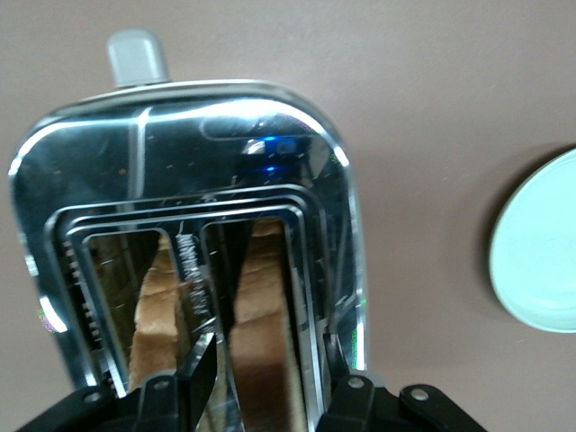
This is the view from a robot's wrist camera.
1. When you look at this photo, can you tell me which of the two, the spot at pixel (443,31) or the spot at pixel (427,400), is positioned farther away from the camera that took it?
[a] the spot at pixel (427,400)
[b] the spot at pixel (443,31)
[b]
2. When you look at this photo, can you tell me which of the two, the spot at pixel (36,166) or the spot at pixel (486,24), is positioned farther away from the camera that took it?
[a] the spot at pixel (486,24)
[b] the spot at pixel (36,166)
[a]
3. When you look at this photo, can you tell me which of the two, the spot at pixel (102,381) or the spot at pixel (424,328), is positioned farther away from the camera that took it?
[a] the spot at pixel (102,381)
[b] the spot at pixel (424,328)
[b]
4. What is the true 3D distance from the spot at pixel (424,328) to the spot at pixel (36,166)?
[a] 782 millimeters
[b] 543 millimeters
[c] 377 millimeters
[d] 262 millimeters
[c]
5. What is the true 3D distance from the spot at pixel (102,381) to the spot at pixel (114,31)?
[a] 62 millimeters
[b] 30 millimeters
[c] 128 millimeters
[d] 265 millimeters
[d]
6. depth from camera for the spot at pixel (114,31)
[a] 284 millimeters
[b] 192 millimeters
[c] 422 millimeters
[a]
